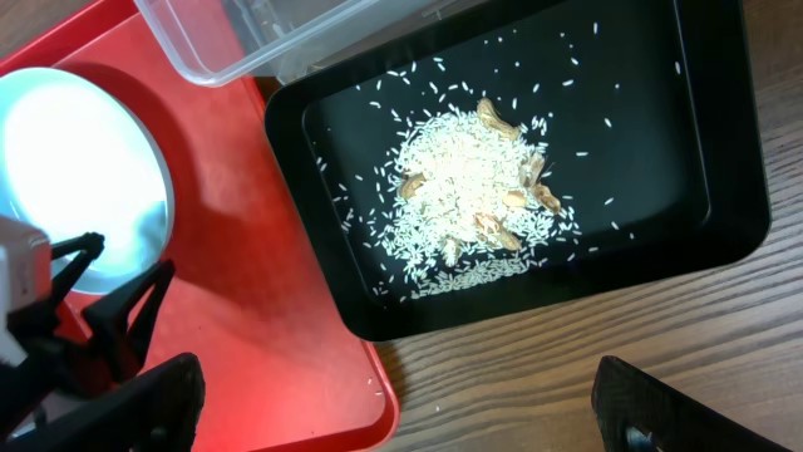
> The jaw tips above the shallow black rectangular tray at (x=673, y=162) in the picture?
no
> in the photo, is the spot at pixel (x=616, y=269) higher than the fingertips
yes
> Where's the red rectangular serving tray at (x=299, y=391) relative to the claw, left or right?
left
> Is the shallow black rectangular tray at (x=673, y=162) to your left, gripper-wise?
no
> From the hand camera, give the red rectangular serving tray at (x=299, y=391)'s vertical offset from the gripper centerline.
216 mm down
